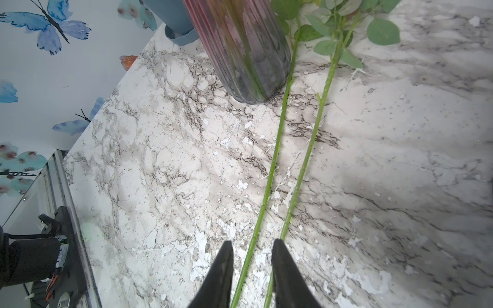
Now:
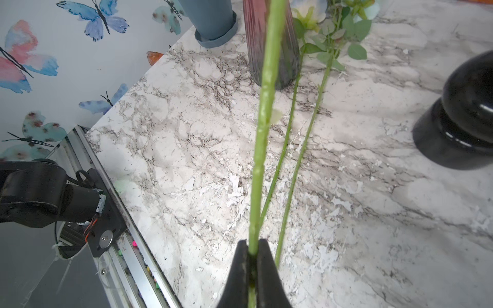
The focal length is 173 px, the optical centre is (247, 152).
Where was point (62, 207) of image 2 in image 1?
moved
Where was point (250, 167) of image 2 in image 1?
[221, 223]
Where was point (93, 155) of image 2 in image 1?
[66, 187]
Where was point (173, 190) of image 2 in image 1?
[134, 245]
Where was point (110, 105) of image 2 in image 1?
[88, 123]
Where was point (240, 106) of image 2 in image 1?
[213, 128]
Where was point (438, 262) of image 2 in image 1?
out of view
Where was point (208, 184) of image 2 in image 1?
[171, 242]
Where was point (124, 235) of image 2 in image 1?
[83, 298]
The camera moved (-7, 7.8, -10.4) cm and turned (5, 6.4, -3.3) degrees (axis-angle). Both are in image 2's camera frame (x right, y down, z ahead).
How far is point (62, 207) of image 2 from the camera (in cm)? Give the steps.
Match in image 1: it moved, so can't triangulate
Depth by eye ≈ 29.6 cm
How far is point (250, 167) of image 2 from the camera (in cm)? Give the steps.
Match in image 1: (221, 223)
Lens distortion: small, but non-square pixels can throw off triangulation
Depth by eye ≈ 31.7 cm
